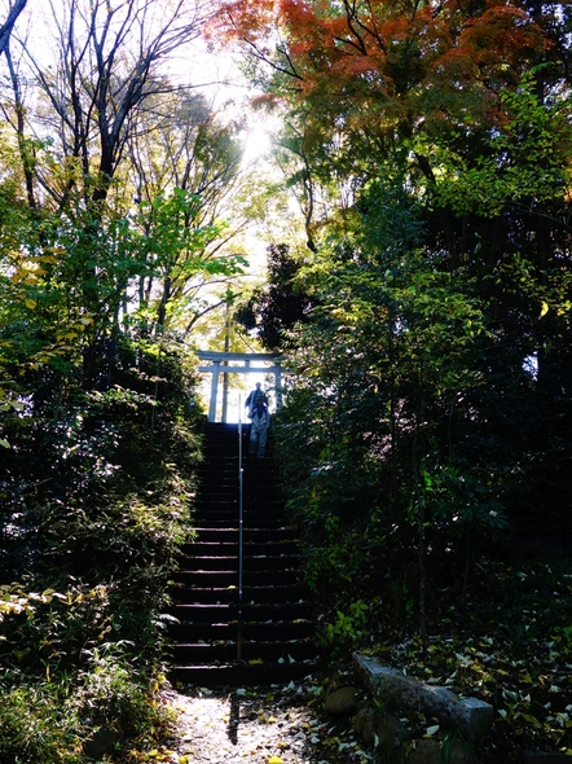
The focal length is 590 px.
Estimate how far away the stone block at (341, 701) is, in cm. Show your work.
Edges: (324, 701), (359, 701)
Real size ≈ 24.5 cm
Apparent size = 359 − 324 = 35 px
Distance = focal length × real size / apparent size = 590 × 24.5 / 35 = 413.0 cm
